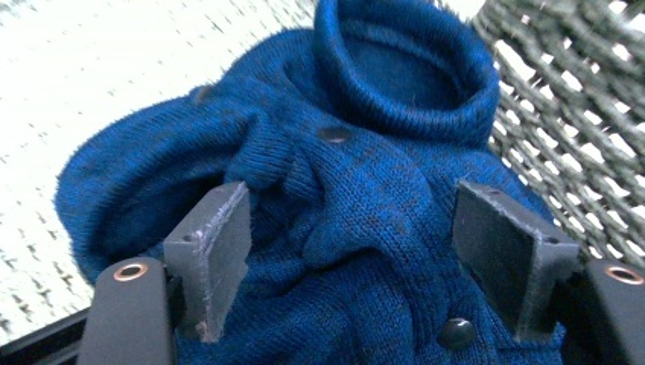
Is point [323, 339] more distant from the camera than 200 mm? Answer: No
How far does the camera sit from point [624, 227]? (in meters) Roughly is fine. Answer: Estimated at 0.13 m.
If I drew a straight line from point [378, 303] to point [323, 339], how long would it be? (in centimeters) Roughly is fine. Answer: approx 2 cm
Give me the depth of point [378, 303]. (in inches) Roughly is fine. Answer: I'd say 4 in.
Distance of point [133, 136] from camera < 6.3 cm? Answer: No
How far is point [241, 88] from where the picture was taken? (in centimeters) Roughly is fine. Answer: It's roughly 12 cm from the lens.
